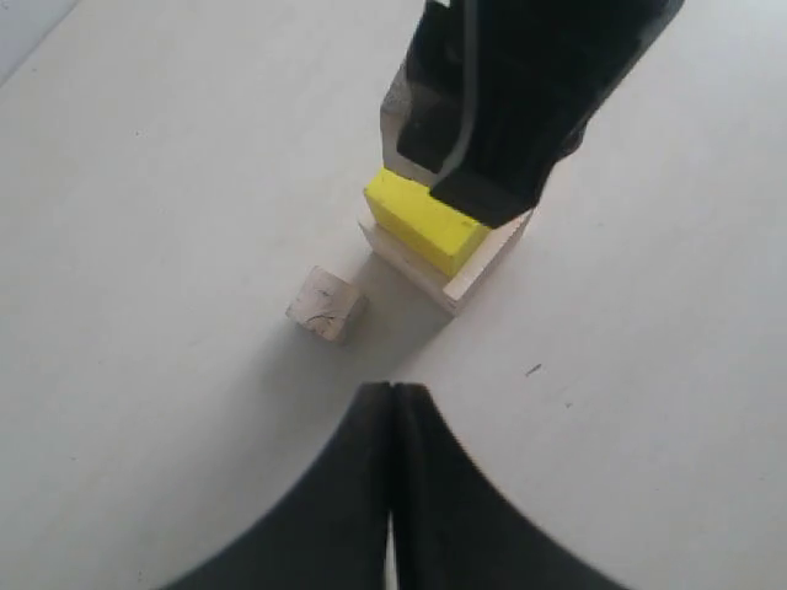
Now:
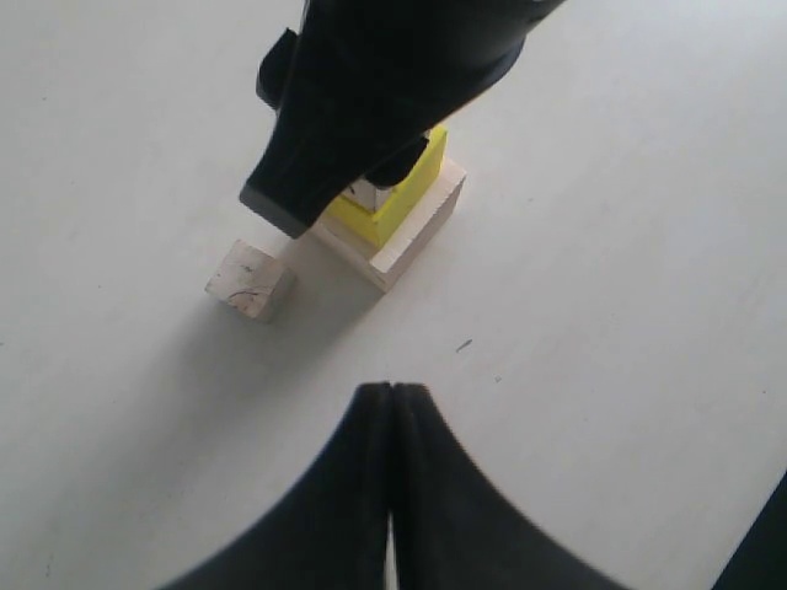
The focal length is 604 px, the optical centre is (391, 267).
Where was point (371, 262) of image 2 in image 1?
[444, 289]
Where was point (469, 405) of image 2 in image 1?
[538, 429]
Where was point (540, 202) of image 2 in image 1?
[610, 229]
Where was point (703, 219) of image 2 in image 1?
[781, 246]
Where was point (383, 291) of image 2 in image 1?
[452, 316]
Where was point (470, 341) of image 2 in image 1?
[539, 365]
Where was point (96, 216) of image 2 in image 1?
[187, 244]
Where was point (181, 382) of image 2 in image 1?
[263, 400]
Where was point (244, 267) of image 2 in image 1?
[321, 292]
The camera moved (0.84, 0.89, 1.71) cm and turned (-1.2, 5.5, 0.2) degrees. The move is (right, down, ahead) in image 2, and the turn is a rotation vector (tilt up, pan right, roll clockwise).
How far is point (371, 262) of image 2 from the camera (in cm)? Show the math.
In image 1: (444, 289)
Lens distortion: small
Without the rotation = (444, 289) rotated by (1.2, -5.5, -0.2) degrees = (386, 276)
Shift in x = 386 - 371 = 15 px
Pixels from centre = 386 - 391 = -5 px
Depth = (focal length · move right - pixels from centre · move ahead) / shift = (604 · 0.84 - (-5) · 1.71) / 15 = (507.36 - (-8.55)) / 15 = 515.91 / 15 = 34.4 cm
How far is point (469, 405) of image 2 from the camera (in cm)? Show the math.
In image 1: (538, 429)
Lens distortion: small
Without the rotation = (538, 429) rotated by (1.2, -5.5, -0.2) degrees = (478, 412)
Shift in x = 478 - 469 = 9 px, too small to triangulate
Depth ≈ 41.0 cm
